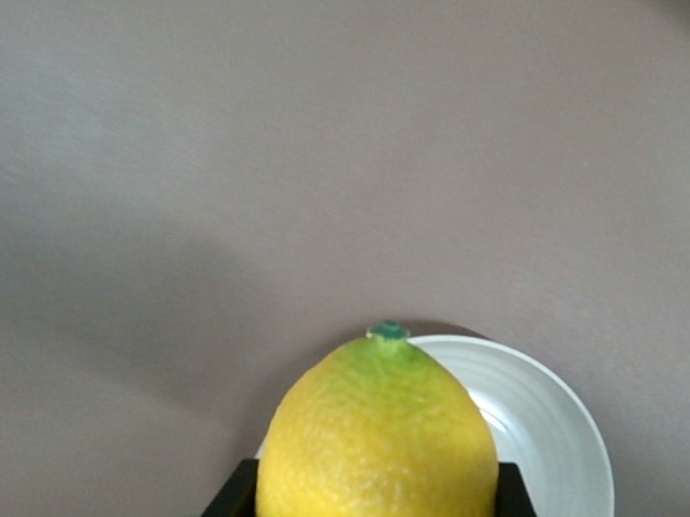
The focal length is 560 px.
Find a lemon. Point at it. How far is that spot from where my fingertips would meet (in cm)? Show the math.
Where the fingertips would meet: pixel (378, 503), depth: about 16.4 cm
Lemon: pixel (375, 496), depth: about 12.2 cm
Ahead = object depth - fingertip depth = 12.2 - 16.4 = -4.2 cm
Right of the fingertips: about 0.2 cm
Down from the fingertips: about -1.8 cm
Total distance = sqrt(ahead^2 + right^2 + down^2) = sqrt((-4.2)^2 + 0.2^2 + (-1.8)^2) = 4.6 cm
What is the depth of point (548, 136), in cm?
30.9
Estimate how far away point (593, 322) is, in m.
0.322
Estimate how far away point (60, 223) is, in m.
0.270
